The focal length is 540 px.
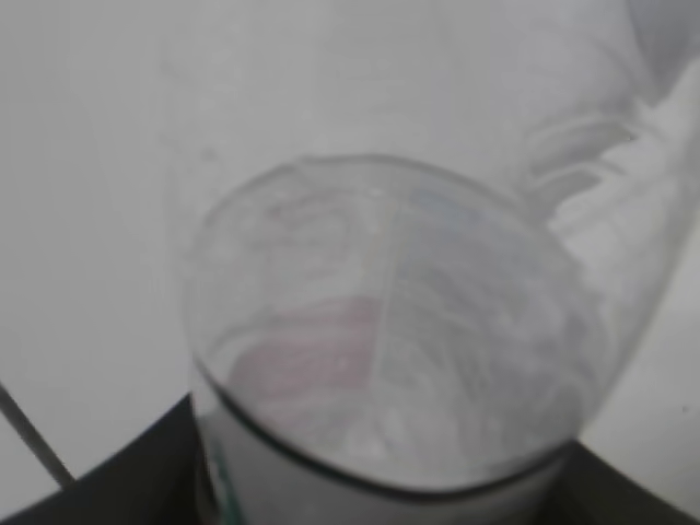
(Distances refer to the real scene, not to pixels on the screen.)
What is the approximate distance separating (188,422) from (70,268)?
20.1cm

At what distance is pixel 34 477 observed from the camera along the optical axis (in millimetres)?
259

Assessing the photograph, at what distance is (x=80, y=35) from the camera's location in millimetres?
250

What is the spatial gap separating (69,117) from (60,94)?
1.1cm

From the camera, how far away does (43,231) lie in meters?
0.251

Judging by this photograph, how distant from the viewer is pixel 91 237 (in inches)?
10.34

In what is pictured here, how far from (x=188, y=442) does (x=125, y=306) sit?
209 millimetres

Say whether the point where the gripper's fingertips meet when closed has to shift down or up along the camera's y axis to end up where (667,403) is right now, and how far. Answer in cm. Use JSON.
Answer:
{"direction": "down", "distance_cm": 4.5}

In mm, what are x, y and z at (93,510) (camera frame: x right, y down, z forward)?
(-31, 32, 65)

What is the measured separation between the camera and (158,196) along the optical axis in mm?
276

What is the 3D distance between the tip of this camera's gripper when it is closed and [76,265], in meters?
0.194

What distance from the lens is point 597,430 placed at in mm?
268

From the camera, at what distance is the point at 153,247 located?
0.278 m

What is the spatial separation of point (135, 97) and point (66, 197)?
0.058 m

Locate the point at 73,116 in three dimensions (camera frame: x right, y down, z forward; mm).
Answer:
(-129, -60, 254)

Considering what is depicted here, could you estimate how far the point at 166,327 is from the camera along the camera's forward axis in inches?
11.14

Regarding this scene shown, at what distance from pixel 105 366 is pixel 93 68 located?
144 millimetres

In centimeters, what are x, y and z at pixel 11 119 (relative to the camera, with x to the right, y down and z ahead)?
(-15.2, -5.6, 24.4)

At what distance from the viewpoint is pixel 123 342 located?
27.3cm

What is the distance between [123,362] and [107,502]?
0.735 feet

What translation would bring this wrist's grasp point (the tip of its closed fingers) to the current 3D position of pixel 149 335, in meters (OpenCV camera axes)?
(-0.106, 0.015, 0.159)

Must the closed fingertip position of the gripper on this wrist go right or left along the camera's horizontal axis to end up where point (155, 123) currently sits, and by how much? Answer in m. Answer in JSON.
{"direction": "left", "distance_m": 0.099}
